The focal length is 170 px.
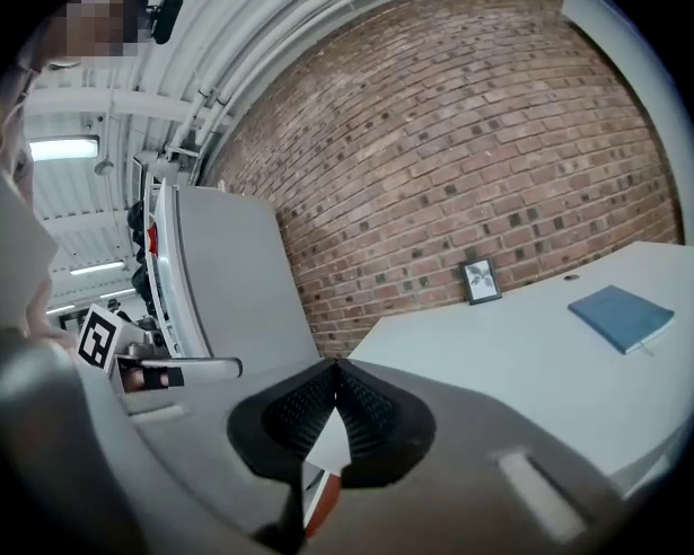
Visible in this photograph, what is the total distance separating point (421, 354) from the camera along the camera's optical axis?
1.247 feet

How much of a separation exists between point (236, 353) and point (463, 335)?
726 mm

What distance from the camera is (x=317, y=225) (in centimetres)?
82.4

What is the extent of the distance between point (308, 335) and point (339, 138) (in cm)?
100.1

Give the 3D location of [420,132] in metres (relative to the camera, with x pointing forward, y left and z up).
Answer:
(0.521, -0.293, 0.563)

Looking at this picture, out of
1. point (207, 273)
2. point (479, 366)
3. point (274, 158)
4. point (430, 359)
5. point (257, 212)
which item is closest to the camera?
point (479, 366)

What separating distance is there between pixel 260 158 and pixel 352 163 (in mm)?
741

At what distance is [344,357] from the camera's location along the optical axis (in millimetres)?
891

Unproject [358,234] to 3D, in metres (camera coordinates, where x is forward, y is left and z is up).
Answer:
(0.734, -0.050, 0.191)

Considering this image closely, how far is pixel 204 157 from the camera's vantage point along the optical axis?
4.050 feet

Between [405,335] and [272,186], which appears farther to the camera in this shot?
[272,186]

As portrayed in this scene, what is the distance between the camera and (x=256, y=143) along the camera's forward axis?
3.088 ft

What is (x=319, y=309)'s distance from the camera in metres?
0.917

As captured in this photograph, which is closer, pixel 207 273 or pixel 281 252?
pixel 207 273

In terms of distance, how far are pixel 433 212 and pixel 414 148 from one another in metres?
0.268

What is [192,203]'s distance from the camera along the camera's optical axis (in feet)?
1.579

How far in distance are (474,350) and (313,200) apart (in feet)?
2.854

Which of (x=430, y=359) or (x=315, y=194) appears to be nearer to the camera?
(x=430, y=359)

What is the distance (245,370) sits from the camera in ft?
1.741

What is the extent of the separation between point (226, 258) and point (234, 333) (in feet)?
0.956

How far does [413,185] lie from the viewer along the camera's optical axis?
586 millimetres

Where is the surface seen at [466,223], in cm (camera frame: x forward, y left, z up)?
(52.8, -42.7, 18.9)

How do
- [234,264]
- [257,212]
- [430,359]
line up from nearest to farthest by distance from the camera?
[430,359], [234,264], [257,212]
